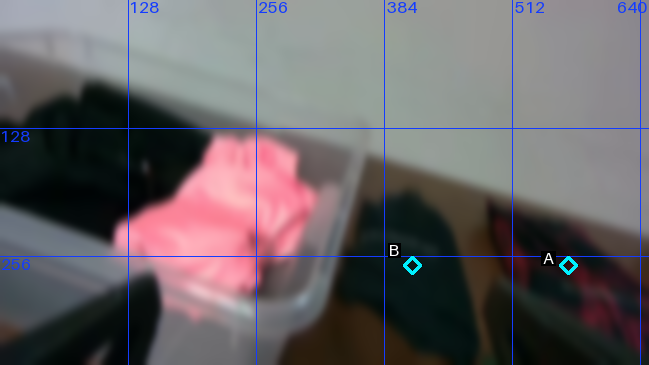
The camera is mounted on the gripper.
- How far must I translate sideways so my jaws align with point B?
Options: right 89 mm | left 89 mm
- right 89 mm
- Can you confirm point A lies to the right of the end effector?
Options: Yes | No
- Yes
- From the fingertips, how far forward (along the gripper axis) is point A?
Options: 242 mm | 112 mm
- 242 mm
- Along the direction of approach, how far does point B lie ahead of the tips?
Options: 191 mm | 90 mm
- 191 mm
